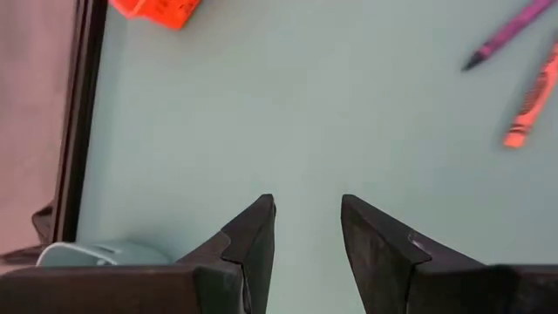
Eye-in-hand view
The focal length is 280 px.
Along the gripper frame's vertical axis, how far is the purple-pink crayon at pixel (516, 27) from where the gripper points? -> 7.7 cm up
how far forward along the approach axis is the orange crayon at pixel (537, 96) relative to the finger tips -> 9.8 cm
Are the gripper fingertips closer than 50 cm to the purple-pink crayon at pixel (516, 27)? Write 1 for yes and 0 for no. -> 1
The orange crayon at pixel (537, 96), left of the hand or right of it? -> right
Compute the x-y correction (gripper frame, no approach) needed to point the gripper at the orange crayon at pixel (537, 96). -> 16.4 cm right and 3.2 cm up
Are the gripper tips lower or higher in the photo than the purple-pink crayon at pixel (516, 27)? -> lower
